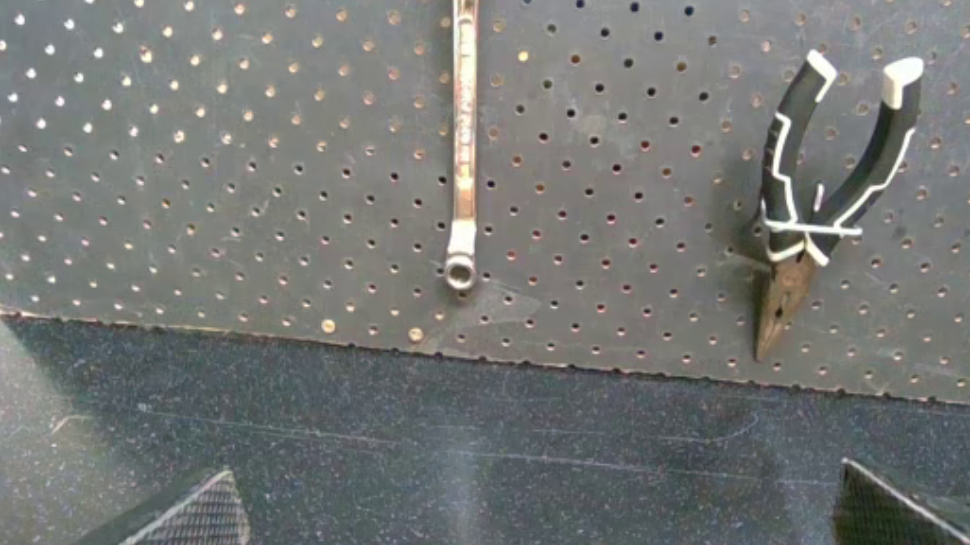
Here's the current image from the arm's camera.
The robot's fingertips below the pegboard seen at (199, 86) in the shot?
yes

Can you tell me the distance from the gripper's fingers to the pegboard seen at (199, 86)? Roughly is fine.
approx 31 centimetres

